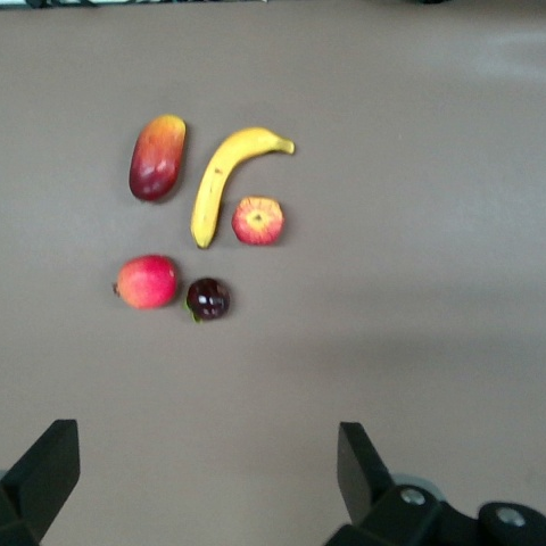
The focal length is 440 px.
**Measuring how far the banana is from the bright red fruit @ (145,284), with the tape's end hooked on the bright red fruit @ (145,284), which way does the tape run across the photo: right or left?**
Right.

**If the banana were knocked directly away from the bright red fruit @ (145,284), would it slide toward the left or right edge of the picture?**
Right.

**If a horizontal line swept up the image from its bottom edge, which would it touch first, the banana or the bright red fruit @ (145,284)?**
The bright red fruit.

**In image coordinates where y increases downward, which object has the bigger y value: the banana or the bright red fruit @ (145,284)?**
The bright red fruit.

